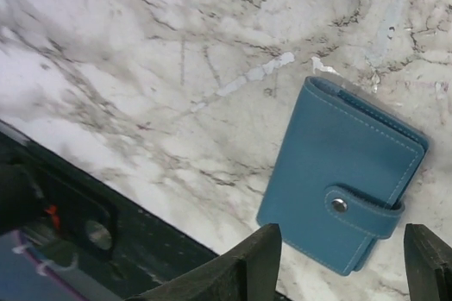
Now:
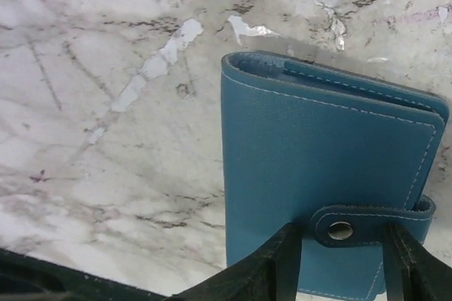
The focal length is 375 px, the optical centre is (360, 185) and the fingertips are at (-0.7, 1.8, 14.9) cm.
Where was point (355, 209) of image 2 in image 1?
[357, 194]
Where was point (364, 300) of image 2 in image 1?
[342, 273]
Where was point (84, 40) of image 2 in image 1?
[218, 47]
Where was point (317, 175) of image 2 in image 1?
[338, 165]
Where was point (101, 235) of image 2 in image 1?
[168, 179]
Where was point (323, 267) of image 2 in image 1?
[321, 233]
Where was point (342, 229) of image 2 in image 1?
[340, 205]
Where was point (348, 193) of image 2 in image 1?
[355, 183]
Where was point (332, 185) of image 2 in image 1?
[346, 175]
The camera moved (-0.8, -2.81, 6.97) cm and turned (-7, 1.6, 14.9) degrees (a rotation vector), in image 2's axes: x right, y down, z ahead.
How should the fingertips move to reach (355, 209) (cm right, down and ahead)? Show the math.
Match in image 1: (357, 194)
Lens distortion: small
Without the rotation = (357, 194) rotated by (7, -1.6, -14.9) degrees = (343, 150)
Disparity in y = 150 - 209 = -59 px
Pixels from centre = 150 - 185 = -35 px
Depth = (focal length * move down - pixels from centre * move ahead) / disparity = (375 * (-2.81) - (-35) * 6.97) / (-59) = (-1053.75 - (-243.95)) / (-59) = -809.8 / (-59) = 13.7 cm
Right of the camera = (x - centre x) * depth / focal length = (355 - 360) * 13.7 / 375 = -0.2 cm
Down from the camera = (y - centre y) * depth / focal length = (209 - 185) * 13.7 / 375 = 0.9 cm
Offset = (right, down, depth) - fingertips = (-0.2, 0.9, 13.7) - (-0.7, 1.8, 14.9) = (0.5, -0.9, -1.2) cm
Between the fingers? maybe
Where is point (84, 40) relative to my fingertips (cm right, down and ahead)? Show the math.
Match in image 1: (218, 47)
Lens distortion: small
Without the rotation = (218, 47) rotated by (7, -1.6, -14.9) degrees = (160, 37)
Disparity in x = 160 - 84 = 76 px
Pixels from centre = 160 - 360 = -200 px
Depth = (focal length * move right - pixels from centre * move ahead) / disparity = (375 * (-0.8) - (-200) * 6.97) / 76 = (-300 - (-1394)) / 76 = 1094 / 76 = 14.4 cm
Right of the camera ~ -10.8 cm
Down from the camera ~ -5.6 cm
Offset = (right, down, depth) - fingertips = (-10.8, -5.6, 14.4) - (-0.7, 1.8, 14.9) = (-10.1, -7.4, -0.5) cm
Between the fingers? no
